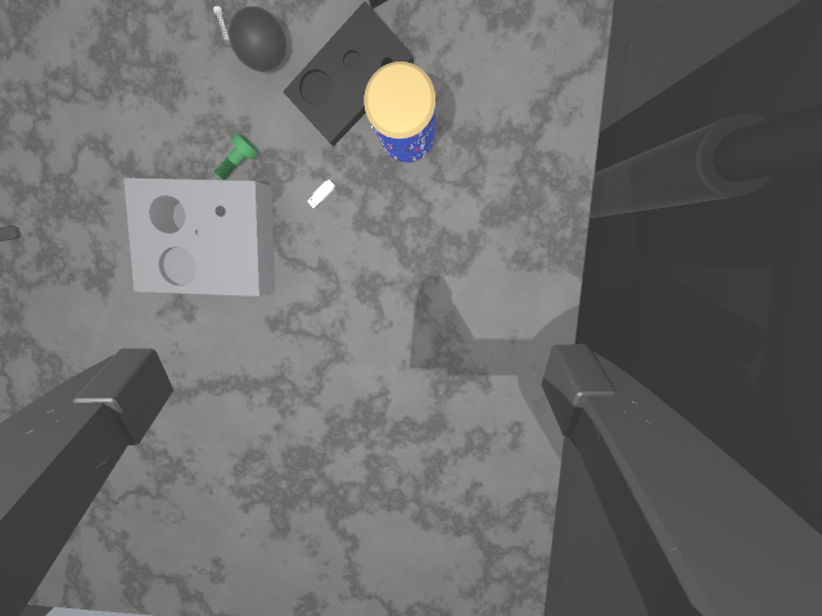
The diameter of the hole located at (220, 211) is 1.3 cm.
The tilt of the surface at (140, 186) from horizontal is 0°.
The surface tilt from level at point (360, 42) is 0°.
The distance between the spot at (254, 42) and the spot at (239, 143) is 10.4 cm.
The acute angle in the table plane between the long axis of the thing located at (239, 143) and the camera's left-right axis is 44°.
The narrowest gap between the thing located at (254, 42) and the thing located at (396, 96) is 12.7 cm.
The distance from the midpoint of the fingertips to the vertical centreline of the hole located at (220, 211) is 23.8 cm.
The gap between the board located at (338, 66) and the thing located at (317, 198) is 4.0 cm.
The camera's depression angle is 80°.
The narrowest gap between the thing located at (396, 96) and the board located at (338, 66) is 2.1 cm.
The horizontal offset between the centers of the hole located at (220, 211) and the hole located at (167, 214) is 6.5 cm.
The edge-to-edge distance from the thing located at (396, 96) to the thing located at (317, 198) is 7.5 cm.
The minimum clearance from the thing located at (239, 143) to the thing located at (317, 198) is 8.0 cm.
